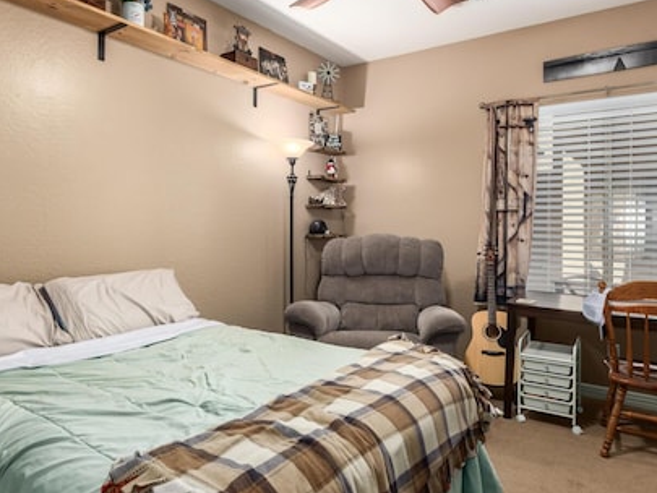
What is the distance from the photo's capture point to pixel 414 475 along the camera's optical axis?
143cm

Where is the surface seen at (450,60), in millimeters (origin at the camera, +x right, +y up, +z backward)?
(1028, 1578, -3970)

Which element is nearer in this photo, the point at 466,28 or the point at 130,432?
the point at 130,432

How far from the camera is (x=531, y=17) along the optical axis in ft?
11.3

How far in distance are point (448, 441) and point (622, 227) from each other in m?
2.58

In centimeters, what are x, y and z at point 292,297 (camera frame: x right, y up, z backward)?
(-30, -42, -403)

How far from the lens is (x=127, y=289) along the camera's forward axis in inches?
101

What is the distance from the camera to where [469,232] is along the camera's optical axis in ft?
12.9

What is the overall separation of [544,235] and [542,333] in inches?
29.0

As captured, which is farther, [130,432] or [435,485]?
[435,485]

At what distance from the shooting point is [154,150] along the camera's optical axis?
9.89 feet

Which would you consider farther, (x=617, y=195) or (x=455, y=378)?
(x=617, y=195)

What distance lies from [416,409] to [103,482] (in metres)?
0.90

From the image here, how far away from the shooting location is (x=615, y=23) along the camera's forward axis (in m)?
3.31

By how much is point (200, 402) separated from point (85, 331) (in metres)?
1.07

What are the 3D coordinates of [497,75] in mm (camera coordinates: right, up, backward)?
(1350, 1377, -3772)

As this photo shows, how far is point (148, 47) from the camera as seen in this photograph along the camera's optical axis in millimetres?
2892

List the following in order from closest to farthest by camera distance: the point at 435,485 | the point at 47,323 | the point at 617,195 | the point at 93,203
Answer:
the point at 435,485 < the point at 47,323 < the point at 93,203 < the point at 617,195

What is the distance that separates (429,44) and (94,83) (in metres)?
2.68

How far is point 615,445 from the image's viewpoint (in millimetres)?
2866

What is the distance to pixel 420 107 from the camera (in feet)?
13.6

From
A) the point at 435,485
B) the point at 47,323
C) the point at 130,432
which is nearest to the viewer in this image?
the point at 130,432

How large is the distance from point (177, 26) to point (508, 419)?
10.9 feet
